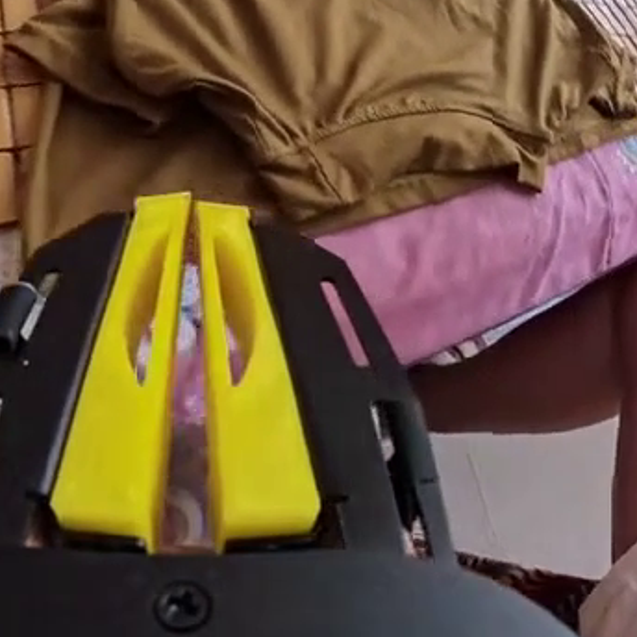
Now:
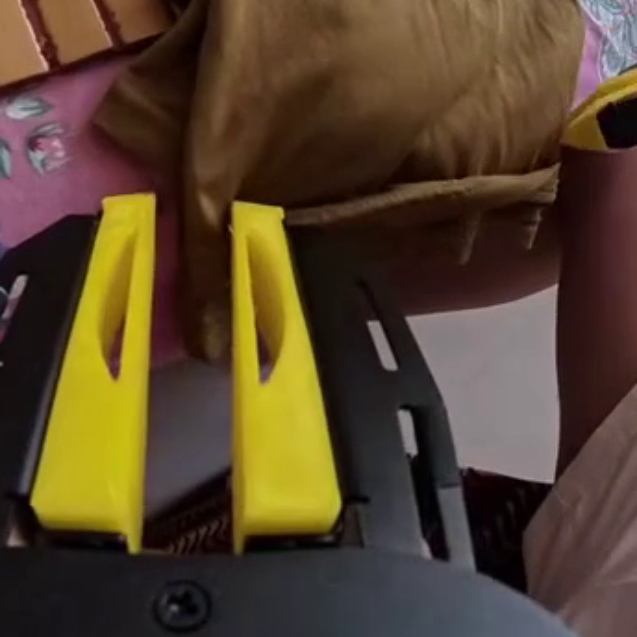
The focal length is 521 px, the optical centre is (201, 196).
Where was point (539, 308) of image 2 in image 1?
[601, 436]
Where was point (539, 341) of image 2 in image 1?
[600, 464]
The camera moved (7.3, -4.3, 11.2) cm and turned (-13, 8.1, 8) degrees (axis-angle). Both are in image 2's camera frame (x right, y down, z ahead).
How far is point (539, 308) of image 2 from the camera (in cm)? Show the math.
In image 1: (601, 436)
Lens distortion: too large to triangulate
Estimated depth ≈ 105.9 cm
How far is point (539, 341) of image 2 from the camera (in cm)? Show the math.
In image 1: (600, 464)
Lens distortion: too large to triangulate
Estimated depth ≈ 104.1 cm
